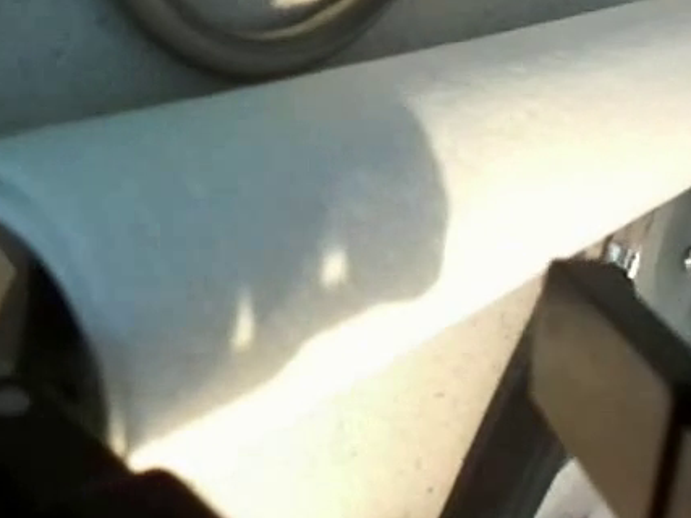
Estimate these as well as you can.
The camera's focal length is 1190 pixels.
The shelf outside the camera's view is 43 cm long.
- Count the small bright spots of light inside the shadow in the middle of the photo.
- There are two small bright spots of light.
- Say the depth of the roll @ x=277, y=185.
- Approx. 16.6 cm.
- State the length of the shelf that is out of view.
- The shelf is 43 cm long.
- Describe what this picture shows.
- A pale cylindrical object, partly in shadow and partly in bright light, lies diagonally across a light surface, with dark gripper parts at the lower edges and a round rim at the top.
